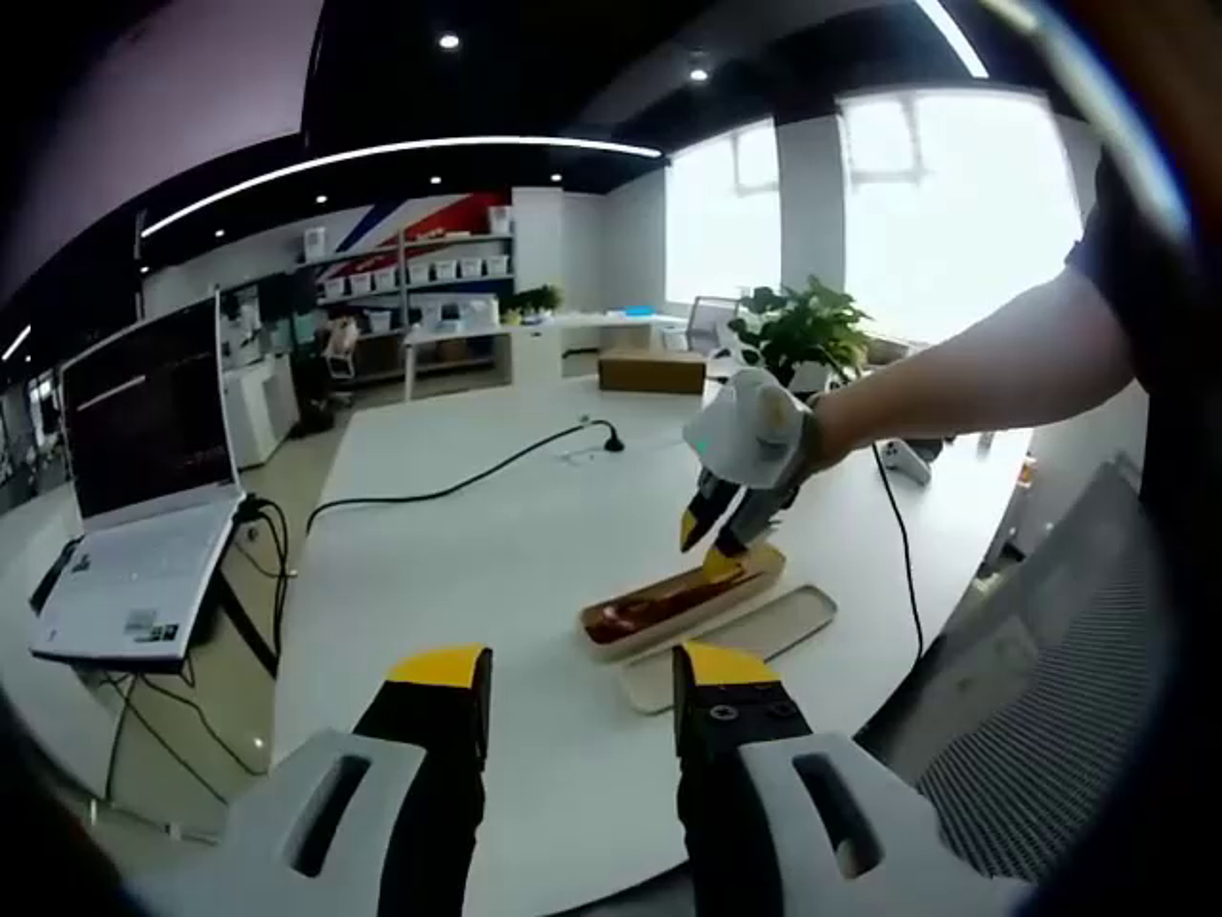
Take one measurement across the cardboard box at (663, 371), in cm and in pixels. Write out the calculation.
True size ≈ 29.0 cm
Edge pixels: (599, 368), (702, 373)
Apparent size = sqrt((702 - 599)^2 + (373 - 368)^2) = 103 px
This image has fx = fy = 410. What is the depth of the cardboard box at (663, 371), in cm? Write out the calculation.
Distance from the camera = focal length * true size / apparent size = 410 * 29.0 / 103 = 115.4 cm
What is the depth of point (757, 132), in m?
2.691
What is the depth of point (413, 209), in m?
4.643
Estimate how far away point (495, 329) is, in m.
3.061
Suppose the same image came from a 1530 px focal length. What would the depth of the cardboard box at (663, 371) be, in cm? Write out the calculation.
Distance from the camera = focal length * true size / apparent size = 1530 * 29.0 / 103 = 430.8 cm
